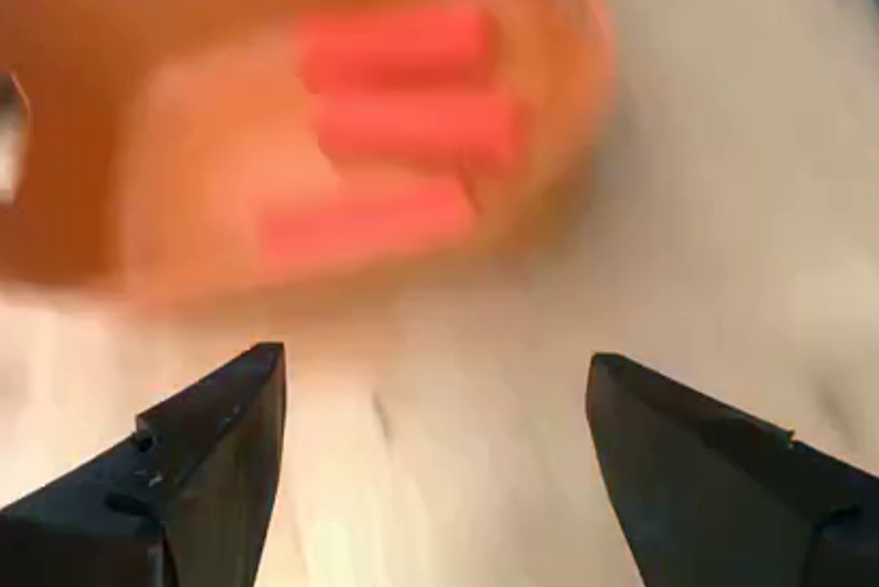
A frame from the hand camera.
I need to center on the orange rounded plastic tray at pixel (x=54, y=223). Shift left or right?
Left
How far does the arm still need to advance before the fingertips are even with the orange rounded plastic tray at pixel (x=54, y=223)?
13.6 cm
